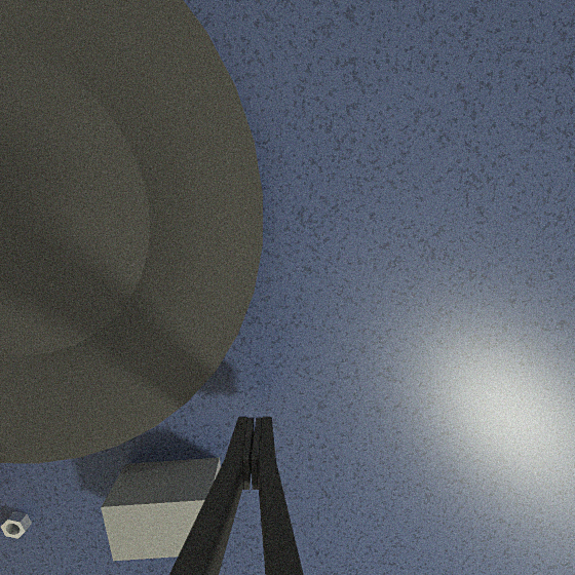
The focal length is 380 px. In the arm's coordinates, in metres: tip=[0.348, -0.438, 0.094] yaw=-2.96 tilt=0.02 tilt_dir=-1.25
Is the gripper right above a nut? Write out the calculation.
Nut: at (16, 525)
Going straight down, the gripper lands at: (258, 405)
Gap right in the image ≈ -0.115 m
Gap up in the image ≈ -0.062 m
Image right, in the arm's axes = (cos(yaw), sin(yaw)) = (cos(-2.96), sin(-2.96)) = (-0.984, -0.181)
Image up, in the arm's axes = (-sin(yaw), cos(yaw)) = (0.181, -0.984)
Move = gap right * image right + gap up * image up = -0.115 * (-0.984, -0.181) + (-0.062) * (0.181, -0.984) = (0.102, 0.082) m
Goal = tip + move = (0.348, -0.438) + (0.102, 0.082) = (0.450, -0.356) m
Length of the move = sqrt(0.102^2 + 0.082^2) = 0.131 m
Lined up (within 0.02 m)? 0.131 >= 0.02, so no
